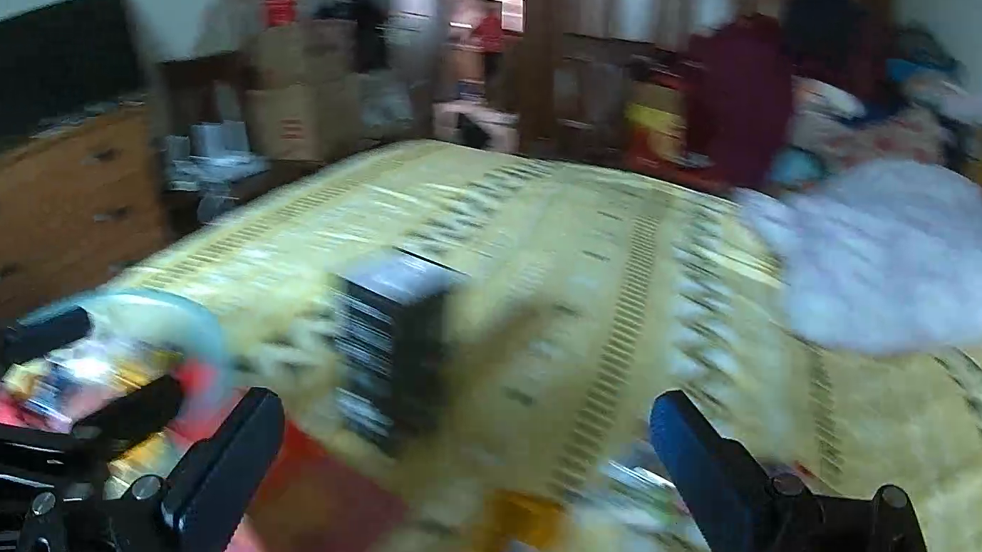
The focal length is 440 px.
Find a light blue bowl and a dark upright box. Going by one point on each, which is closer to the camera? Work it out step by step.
Light blue bowl: at (143, 313), depth: about 41.8 cm
Dark upright box: at (394, 348), depth: about 35.4 cm
Compare the depths: 35.4 < 41.8
Closer: dark upright box
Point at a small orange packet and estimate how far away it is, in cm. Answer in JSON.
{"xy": [517, 531], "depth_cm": 32.5}
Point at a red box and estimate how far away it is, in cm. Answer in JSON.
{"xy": [322, 527], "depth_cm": 28.1}
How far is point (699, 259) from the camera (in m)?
0.784
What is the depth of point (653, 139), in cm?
153.9
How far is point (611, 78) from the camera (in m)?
1.777
